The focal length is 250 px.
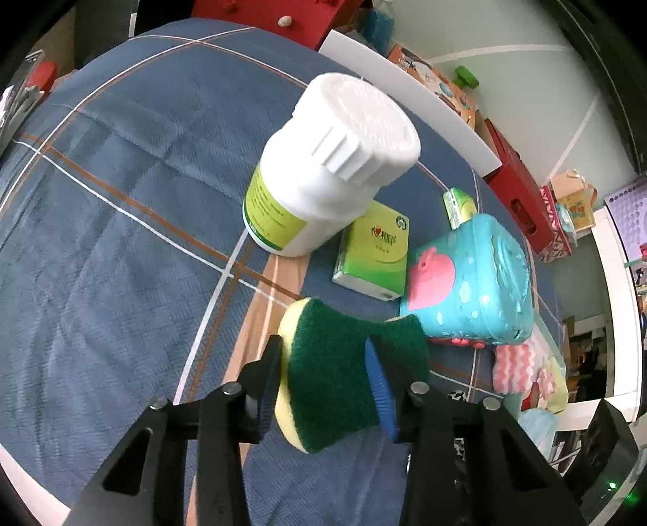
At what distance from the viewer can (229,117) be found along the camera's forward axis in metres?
0.16

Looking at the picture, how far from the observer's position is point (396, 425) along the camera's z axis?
6.3cm

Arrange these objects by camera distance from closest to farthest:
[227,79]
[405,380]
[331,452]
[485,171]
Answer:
[405,380] < [331,452] < [227,79] < [485,171]

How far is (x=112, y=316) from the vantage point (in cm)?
9.7

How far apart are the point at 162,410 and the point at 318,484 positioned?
0.380 feet

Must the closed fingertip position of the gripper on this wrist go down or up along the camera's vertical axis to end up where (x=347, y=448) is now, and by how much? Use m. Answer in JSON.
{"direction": "down", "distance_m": 0.076}

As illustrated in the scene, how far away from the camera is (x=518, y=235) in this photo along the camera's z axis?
379 mm

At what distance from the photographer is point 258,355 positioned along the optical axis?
0.13m

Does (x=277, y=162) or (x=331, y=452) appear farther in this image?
(x=331, y=452)

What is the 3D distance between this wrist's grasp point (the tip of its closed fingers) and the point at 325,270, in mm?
53

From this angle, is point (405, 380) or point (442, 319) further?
point (442, 319)

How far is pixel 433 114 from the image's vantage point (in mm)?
336

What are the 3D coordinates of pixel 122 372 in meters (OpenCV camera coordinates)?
(-0.105, 0.050, 0.092)

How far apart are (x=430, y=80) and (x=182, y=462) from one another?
62.5cm

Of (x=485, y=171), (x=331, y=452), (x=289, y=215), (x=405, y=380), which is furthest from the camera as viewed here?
(x=485, y=171)

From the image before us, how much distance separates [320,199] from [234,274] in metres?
0.07

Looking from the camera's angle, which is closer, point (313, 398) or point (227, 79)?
point (313, 398)

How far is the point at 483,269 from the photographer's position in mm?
117

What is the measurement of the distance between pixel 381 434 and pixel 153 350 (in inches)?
6.08

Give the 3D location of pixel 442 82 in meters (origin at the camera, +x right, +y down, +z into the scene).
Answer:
(0.264, -0.432, 0.371)

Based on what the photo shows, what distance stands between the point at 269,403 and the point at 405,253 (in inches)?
5.31

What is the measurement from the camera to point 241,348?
0.417 feet

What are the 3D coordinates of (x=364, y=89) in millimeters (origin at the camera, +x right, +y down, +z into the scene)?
(17, -77, 79)

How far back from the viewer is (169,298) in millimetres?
116

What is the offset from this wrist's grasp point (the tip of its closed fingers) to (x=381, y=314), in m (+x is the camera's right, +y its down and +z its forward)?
(0.043, -0.009, 0.043)

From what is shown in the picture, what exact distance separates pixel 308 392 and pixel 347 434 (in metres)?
0.03

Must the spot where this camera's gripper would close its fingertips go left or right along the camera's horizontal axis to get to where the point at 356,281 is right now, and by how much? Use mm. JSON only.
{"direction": "right", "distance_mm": 22}
